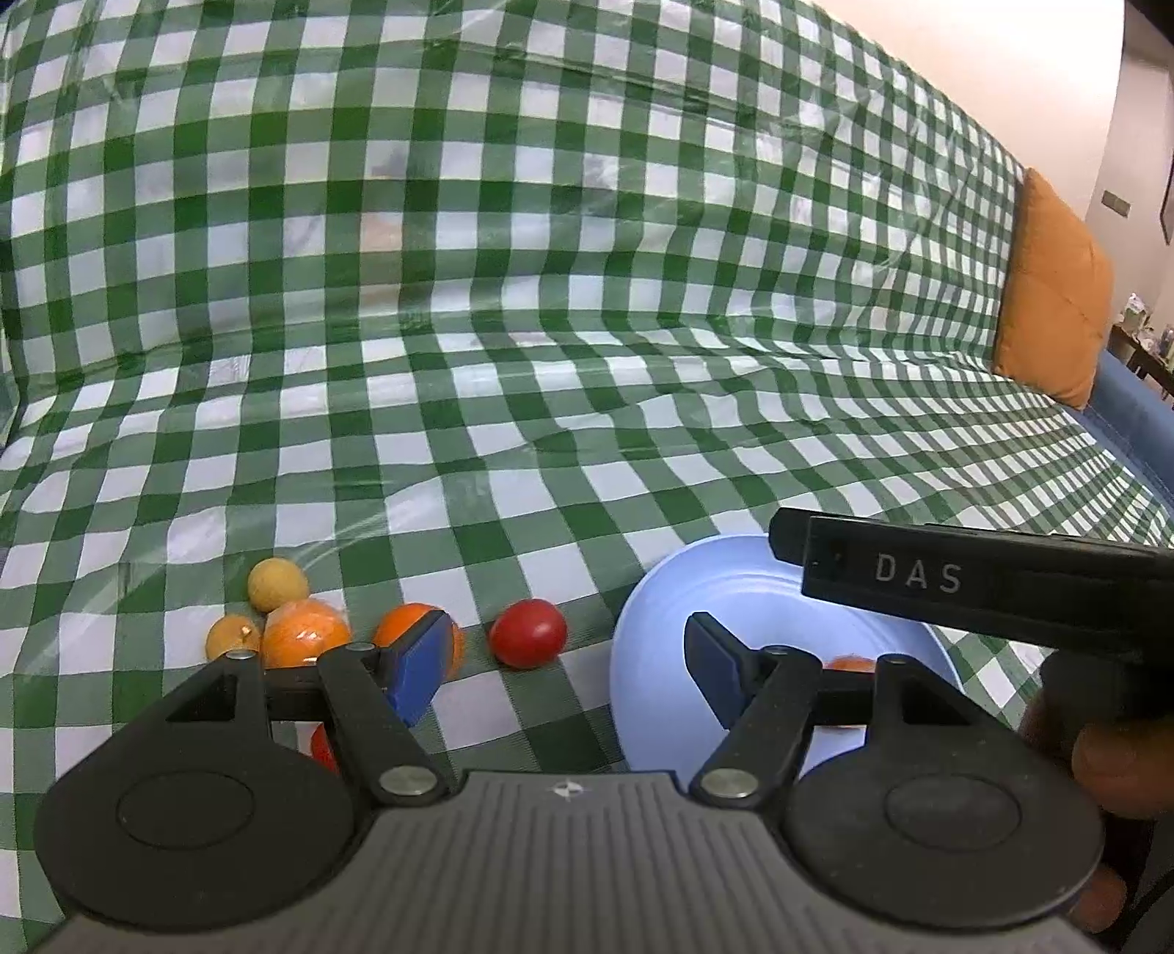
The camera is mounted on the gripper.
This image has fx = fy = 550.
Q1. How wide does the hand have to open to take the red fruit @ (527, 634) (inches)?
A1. 1.3 inches

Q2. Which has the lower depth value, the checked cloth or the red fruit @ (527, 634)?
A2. The red fruit

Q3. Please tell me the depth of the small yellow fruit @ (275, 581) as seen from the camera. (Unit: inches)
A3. 8.3 inches

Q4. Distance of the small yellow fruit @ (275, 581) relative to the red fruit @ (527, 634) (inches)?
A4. 4.5 inches

